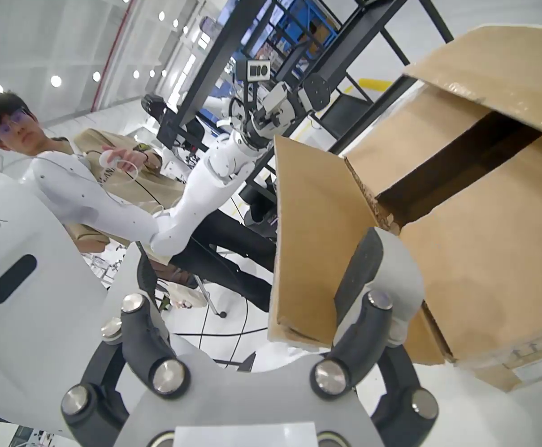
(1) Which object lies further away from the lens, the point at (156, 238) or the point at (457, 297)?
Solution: the point at (156, 238)
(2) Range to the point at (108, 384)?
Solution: 0.067 m
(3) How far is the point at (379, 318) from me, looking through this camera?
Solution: 0.072 m
